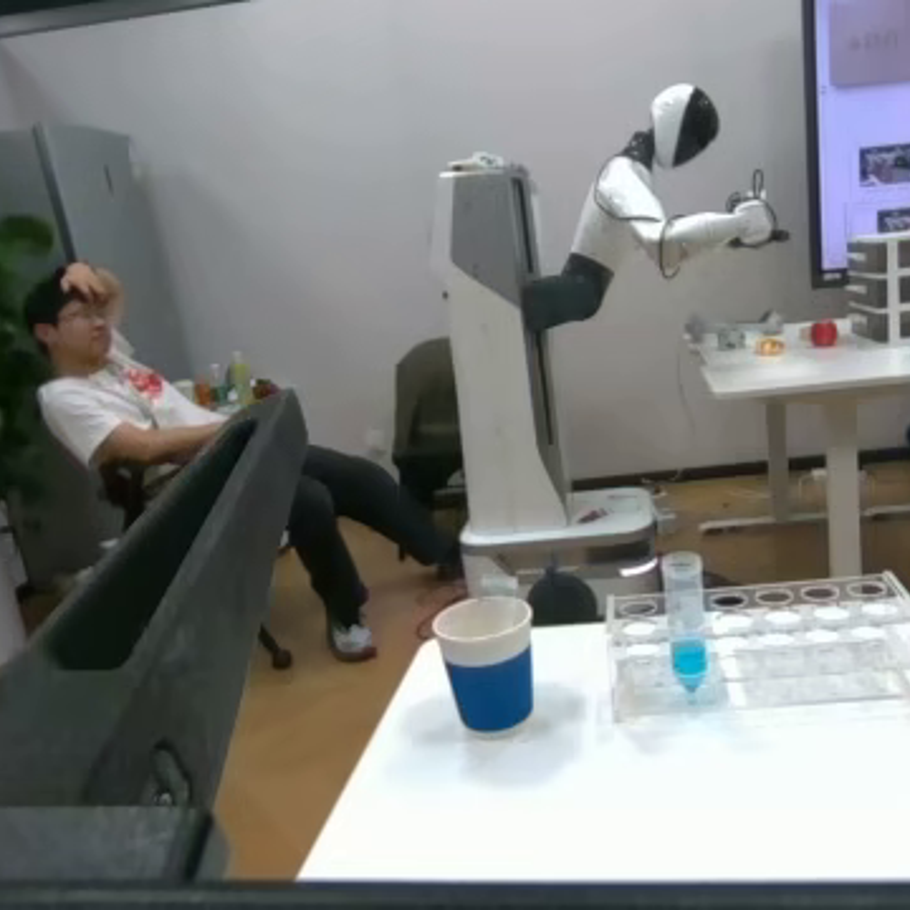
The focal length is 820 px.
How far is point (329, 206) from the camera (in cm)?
349.1
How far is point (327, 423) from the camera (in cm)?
374.5
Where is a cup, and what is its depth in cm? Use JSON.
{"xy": [481, 630], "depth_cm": 65.0}
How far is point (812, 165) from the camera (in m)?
2.971
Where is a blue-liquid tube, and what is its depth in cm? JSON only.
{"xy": [683, 564], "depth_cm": 62.7}
